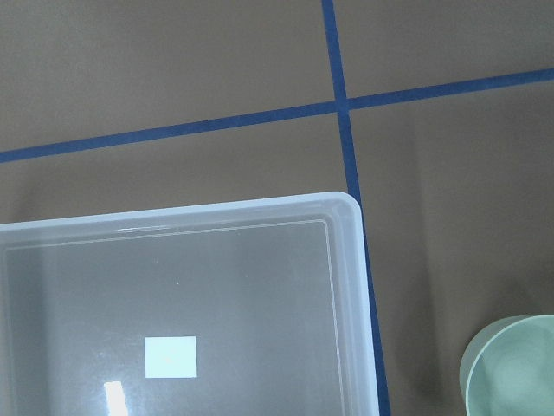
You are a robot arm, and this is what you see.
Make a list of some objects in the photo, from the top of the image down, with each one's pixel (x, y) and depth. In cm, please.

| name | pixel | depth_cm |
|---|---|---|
| gray plastic tray | [260, 307] | 34.4 |
| light green cup | [506, 368] | 32.9 |

